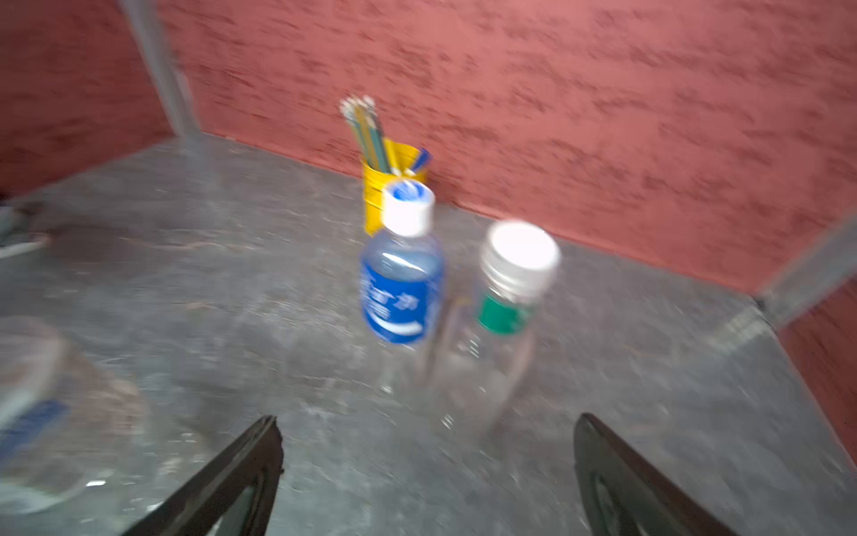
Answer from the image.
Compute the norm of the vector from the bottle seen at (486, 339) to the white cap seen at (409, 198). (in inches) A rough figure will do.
4 inches
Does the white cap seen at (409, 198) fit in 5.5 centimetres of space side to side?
Yes
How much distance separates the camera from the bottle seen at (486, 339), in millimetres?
202 millimetres
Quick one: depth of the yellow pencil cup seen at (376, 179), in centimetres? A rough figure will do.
40 centimetres
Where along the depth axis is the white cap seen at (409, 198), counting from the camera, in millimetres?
184 millimetres
